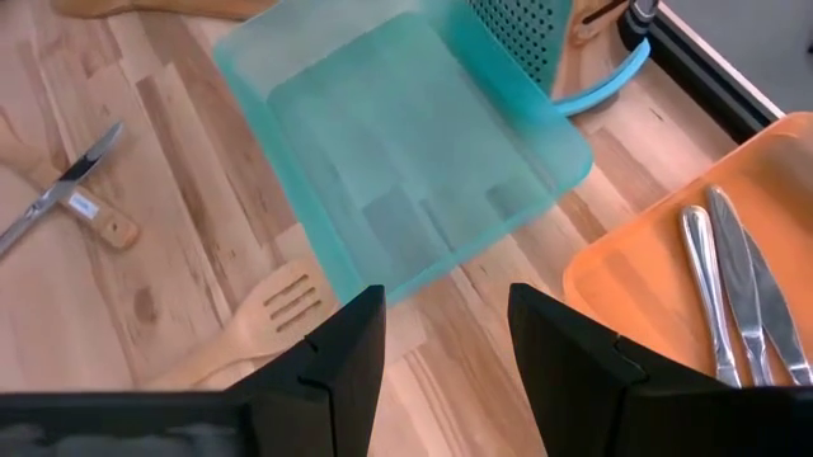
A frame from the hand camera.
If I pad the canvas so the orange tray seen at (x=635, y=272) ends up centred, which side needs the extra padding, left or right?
right
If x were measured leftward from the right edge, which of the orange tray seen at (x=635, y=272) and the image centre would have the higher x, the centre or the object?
the centre
